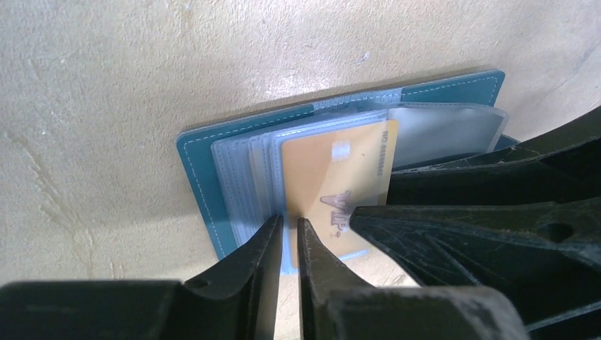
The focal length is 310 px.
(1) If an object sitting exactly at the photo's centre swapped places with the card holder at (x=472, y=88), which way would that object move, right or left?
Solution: right
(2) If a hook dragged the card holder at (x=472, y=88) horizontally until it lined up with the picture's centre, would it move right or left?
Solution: left
